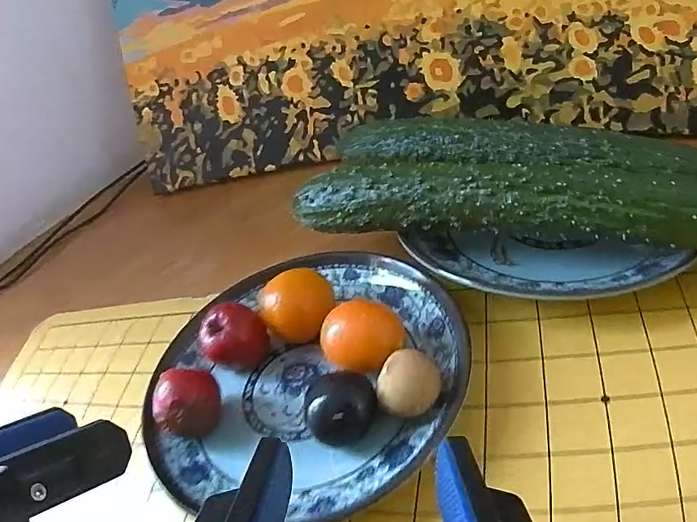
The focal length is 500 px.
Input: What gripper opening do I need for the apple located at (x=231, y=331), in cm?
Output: ~3.3 cm
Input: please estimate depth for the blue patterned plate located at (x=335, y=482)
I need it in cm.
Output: ~17.9 cm
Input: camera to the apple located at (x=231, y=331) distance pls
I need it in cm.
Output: ~21.7 cm
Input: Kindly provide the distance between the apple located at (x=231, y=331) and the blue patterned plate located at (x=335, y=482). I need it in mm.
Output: ~82 mm
